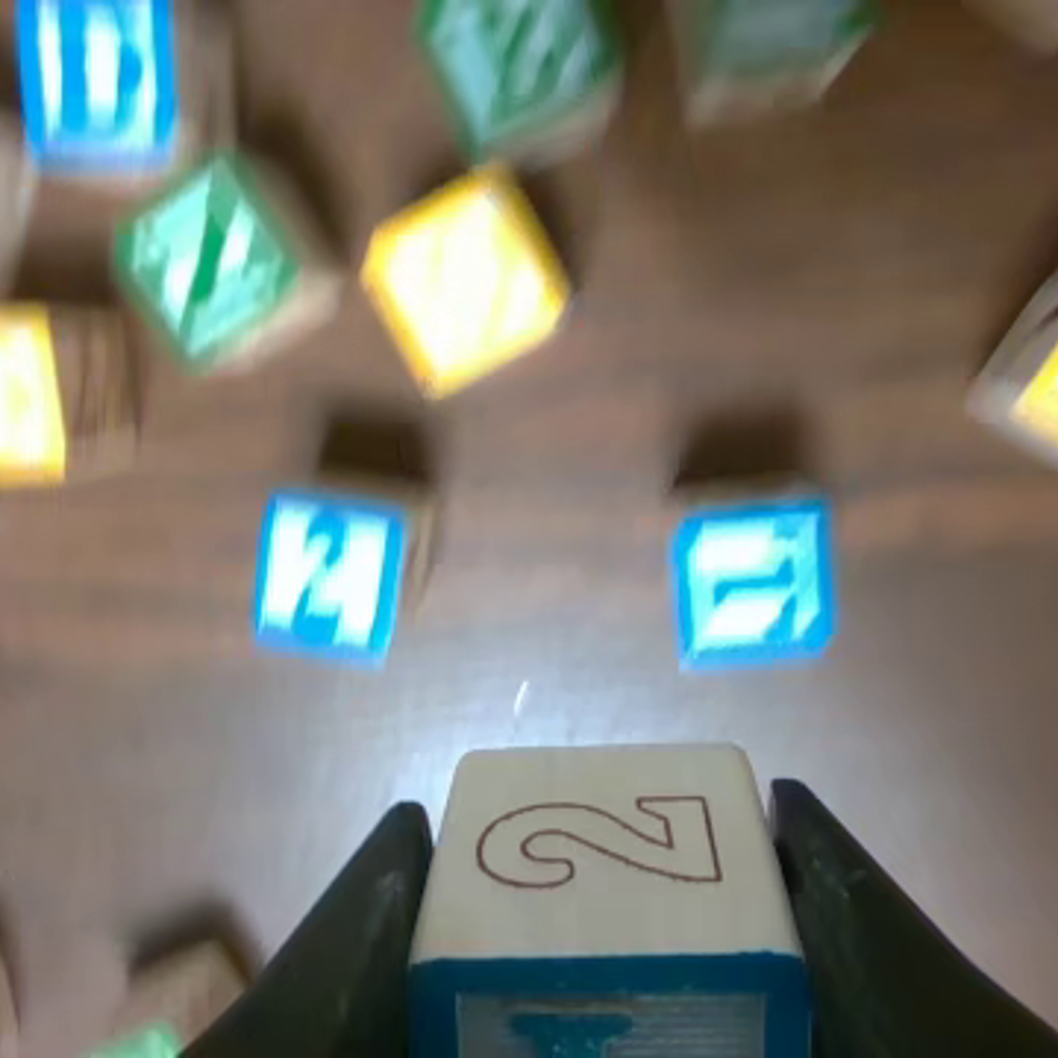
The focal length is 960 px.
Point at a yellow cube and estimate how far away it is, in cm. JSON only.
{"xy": [462, 277], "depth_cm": 18.5}
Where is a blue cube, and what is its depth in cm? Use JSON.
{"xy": [756, 603], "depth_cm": 19.4}
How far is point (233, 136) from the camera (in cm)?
20.9
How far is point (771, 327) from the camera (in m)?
0.21
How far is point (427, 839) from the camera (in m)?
0.09
